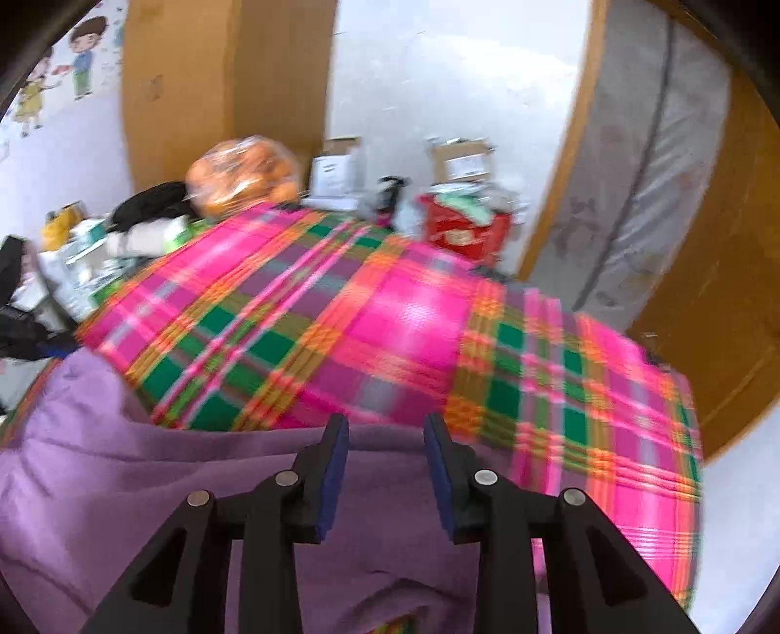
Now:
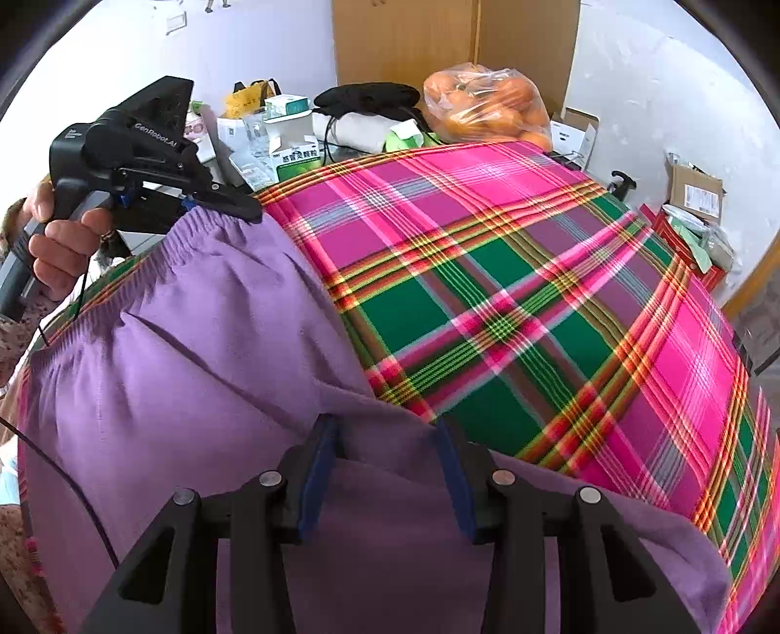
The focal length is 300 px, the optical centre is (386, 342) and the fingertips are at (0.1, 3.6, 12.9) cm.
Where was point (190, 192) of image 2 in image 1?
[38, 342]
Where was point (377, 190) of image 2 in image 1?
[142, 304]
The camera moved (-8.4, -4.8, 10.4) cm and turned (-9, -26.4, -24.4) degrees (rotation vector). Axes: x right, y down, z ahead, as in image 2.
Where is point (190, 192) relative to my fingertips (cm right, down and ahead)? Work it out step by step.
Same point in image 1: (38, 342)
Lens distortion: too large to triangulate
Depth ≈ 15.3 cm
Right of the camera ≈ -13.3 cm
Down from the camera ≈ -10.2 cm
From the fingertips = (right, down, depth) − fingertips = (-13.3, -10.2, 15.3) − (0.1, 3.6, 12.9) = (-13.4, -13.8, 2.4) cm
Would closing now pinch that exact spot? no
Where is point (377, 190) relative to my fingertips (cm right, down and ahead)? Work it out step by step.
Same point in image 1: (142, 304)
Lens distortion: too large to triangulate
Depth ≈ 22.9 cm
Right of the camera ≈ -0.8 cm
Down from the camera ≈ -12.8 cm
From the fingertips = (right, down, depth) − fingertips = (-0.8, -12.8, 22.9) − (0.1, 3.6, 12.9) = (-0.9, -16.4, 10.0) cm
Would closing now pinch that exact spot? no
